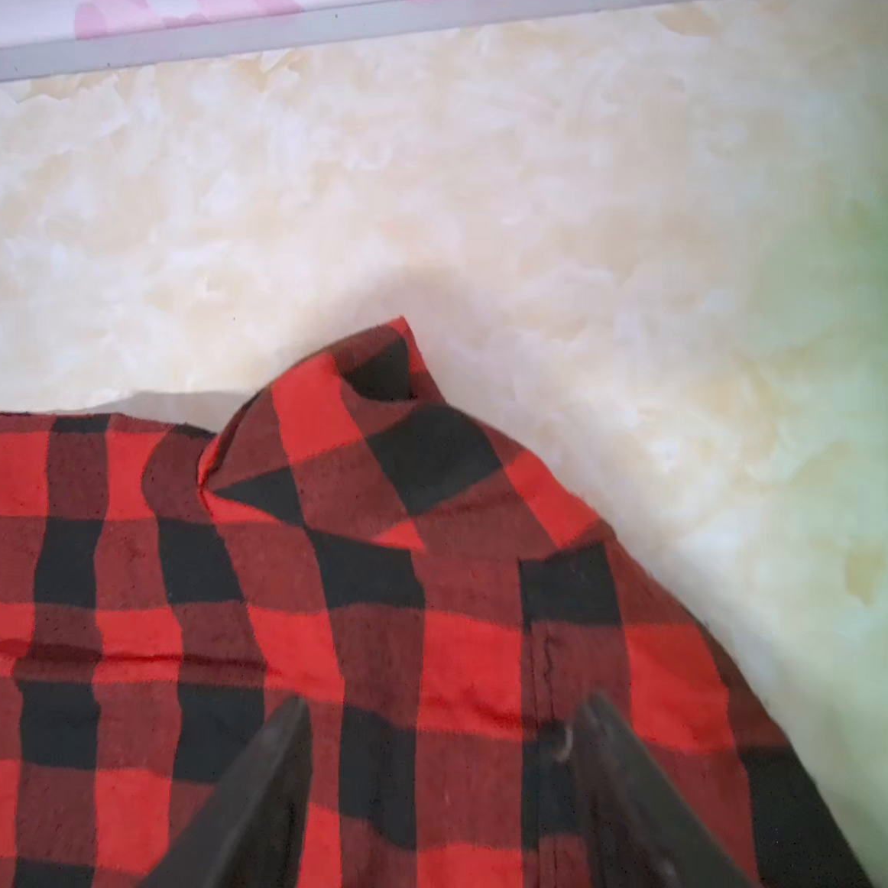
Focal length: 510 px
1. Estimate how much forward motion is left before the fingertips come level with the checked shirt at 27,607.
125 millimetres.
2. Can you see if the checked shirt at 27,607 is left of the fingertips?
Yes.
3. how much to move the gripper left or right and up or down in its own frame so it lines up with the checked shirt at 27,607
Left by 195 millimetres / down by 94 millimetres.
